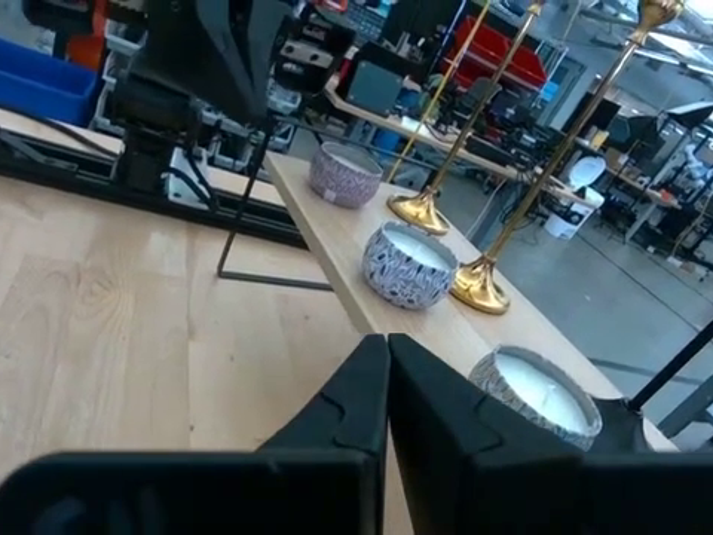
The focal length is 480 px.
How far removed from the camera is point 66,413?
0.305 m

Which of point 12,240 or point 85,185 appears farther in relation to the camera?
point 85,185

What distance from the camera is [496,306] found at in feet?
1.199

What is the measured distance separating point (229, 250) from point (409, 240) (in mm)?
251

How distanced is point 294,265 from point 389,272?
31.6 cm

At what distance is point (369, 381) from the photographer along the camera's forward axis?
7.9 centimetres

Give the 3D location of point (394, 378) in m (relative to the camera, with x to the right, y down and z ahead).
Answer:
(0.007, 0.020, 0.087)

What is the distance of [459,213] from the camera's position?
3.732 m

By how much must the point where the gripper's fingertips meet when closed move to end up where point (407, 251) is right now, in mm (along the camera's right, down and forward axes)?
(26, -29, 200)

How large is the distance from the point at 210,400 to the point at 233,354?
59mm

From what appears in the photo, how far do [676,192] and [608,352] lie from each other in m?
2.824

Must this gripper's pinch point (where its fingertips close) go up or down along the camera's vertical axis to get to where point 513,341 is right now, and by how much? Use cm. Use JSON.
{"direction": "down", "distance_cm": 3.3}

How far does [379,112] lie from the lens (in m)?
2.143

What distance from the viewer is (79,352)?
1.146 ft

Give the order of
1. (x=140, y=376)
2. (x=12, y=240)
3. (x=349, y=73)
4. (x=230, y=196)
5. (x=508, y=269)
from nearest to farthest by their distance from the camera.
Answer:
(x=140, y=376), (x=12, y=240), (x=230, y=196), (x=349, y=73), (x=508, y=269)

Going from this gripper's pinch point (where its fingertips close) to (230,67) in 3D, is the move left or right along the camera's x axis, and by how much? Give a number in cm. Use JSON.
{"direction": "left", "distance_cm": 6.8}

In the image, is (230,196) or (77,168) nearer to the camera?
(77,168)

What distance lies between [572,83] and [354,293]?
5.024m

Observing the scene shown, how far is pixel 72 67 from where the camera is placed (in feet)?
6.557

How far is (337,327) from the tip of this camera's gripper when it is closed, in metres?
0.420

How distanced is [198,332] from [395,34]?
158.02 inches

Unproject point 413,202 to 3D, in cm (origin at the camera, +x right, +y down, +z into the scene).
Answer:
(5.5, -6.3, 46.9)

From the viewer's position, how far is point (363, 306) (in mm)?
290

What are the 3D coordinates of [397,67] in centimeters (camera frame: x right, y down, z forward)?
(17.5, -86.1, 207.7)

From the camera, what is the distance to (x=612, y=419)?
0.265 m

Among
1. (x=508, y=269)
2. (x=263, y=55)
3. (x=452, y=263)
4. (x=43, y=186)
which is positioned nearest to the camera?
(x=263, y=55)

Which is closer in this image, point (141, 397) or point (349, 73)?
point (141, 397)
